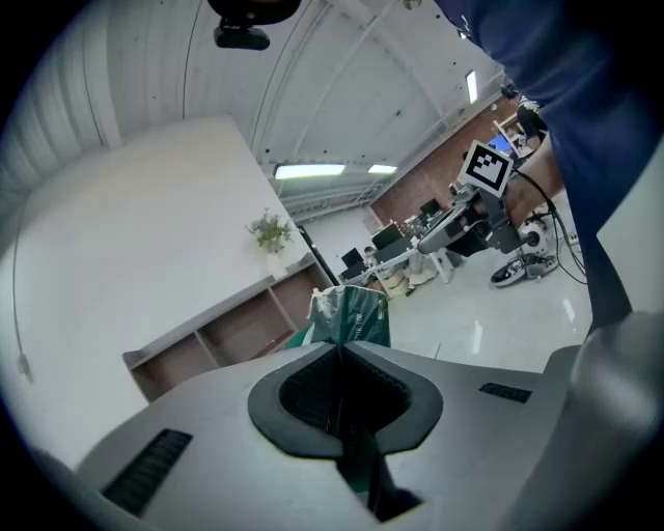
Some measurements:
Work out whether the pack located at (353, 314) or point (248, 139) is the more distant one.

point (248, 139)

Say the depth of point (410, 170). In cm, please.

397.7

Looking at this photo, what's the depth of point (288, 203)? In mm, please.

2940

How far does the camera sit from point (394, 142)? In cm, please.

286.9

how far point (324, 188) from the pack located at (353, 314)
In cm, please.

357.4

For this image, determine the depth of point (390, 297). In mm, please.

3123

